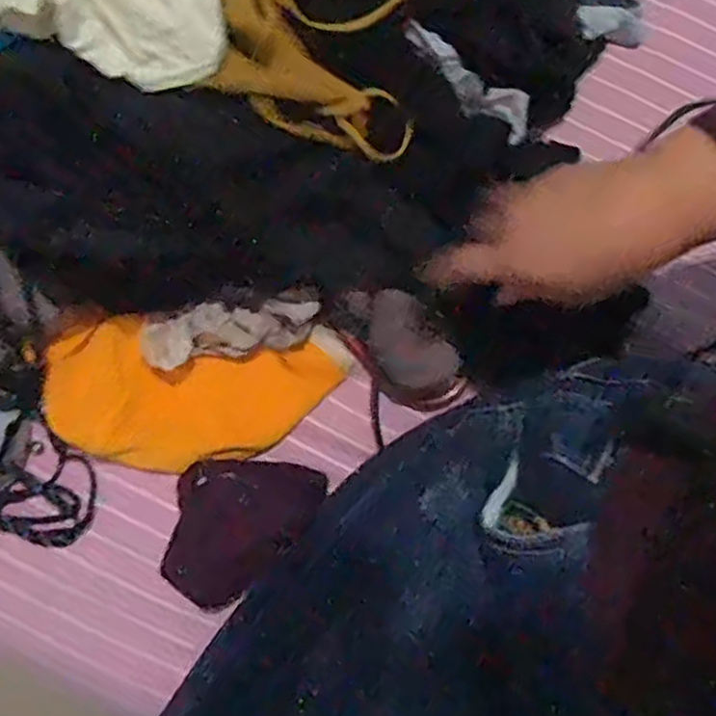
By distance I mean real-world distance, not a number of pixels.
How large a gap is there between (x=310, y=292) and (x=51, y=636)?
0.311 m

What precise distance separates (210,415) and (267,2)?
11.13 inches

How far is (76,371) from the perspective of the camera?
1.576 ft

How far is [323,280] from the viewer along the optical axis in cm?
49.3

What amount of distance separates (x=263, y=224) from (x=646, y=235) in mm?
245

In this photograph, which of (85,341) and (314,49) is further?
(85,341)

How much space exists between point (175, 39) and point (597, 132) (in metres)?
0.364

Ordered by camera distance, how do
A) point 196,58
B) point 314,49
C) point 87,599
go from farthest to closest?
point 87,599 > point 314,49 > point 196,58

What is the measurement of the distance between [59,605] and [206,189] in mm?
318

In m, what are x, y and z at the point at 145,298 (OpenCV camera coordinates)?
(-0.149, -0.042, 0.485)

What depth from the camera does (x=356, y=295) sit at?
49.6cm

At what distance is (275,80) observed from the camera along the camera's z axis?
0.393m

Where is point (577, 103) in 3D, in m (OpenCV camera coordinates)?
(0.177, -0.206, 0.567)

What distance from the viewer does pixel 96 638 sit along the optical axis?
52.2 cm

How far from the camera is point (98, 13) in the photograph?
345 mm

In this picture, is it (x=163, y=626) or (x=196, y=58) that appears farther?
(x=163, y=626)

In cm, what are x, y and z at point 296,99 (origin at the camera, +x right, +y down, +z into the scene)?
(-3.6, -15.2, 40.2)

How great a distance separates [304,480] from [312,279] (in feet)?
0.487

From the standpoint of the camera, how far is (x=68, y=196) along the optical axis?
17.58 inches

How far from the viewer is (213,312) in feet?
1.620

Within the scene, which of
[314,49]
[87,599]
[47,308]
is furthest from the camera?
[87,599]

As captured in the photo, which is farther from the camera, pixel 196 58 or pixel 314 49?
pixel 314 49

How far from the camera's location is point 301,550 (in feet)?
1.667
